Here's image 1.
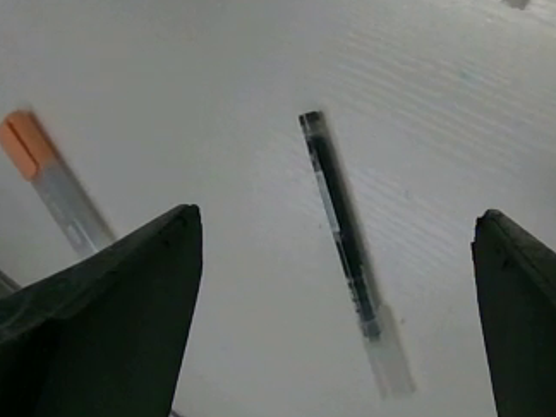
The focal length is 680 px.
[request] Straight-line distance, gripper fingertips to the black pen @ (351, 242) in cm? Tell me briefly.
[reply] The black pen @ (351, 242) lies roughly 17.0 centimeters from the fingertips.
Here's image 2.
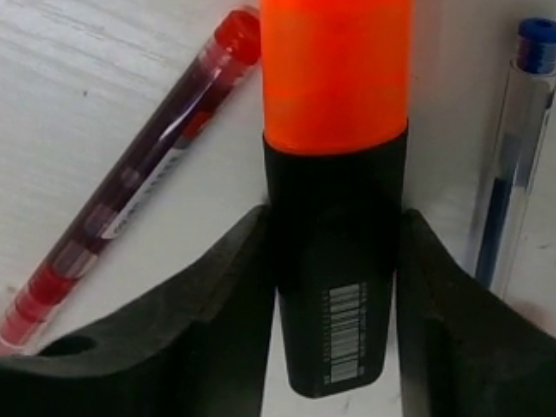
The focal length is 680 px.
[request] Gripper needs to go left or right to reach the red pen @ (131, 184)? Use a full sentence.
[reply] To line up with the red pen @ (131, 184), the gripper must shift left.
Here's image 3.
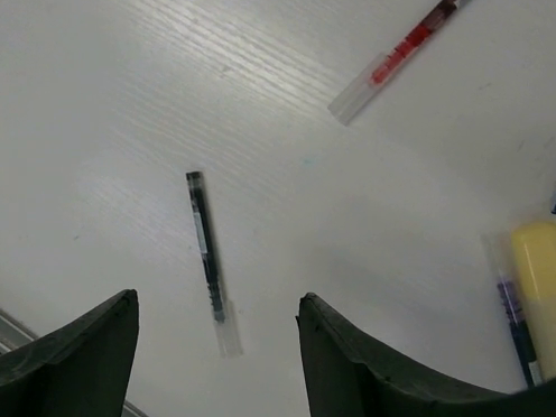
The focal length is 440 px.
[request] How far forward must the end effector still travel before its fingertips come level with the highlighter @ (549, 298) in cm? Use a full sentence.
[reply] Along where the gripper points, the separation between its tips and the highlighter @ (549, 298) is 5.5 centimeters.
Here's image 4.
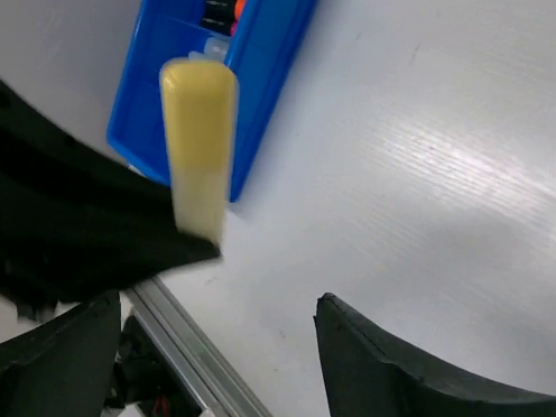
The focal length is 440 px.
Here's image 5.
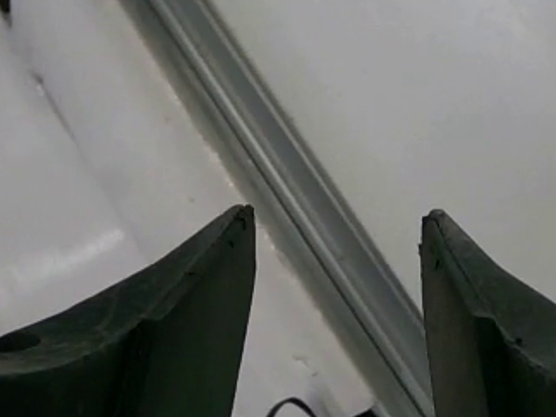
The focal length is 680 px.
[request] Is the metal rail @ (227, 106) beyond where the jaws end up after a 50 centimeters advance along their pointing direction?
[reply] Nope
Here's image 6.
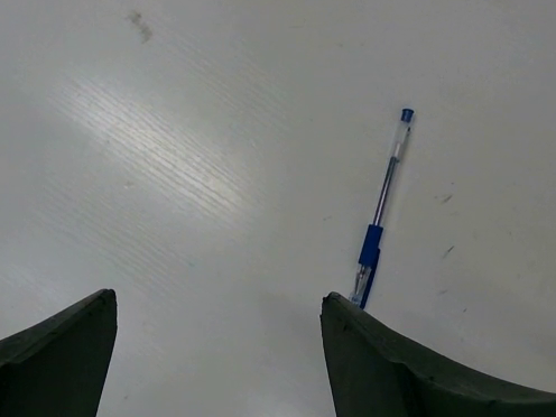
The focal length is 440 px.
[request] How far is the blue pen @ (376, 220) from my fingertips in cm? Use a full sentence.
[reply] The distance from the fingertips to the blue pen @ (376, 220) is 19.9 centimeters.
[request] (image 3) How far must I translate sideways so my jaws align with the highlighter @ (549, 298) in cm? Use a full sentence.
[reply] Lining my fingers up with the highlighter @ (549, 298) takes a sideways move of 18.4 centimeters to the right.
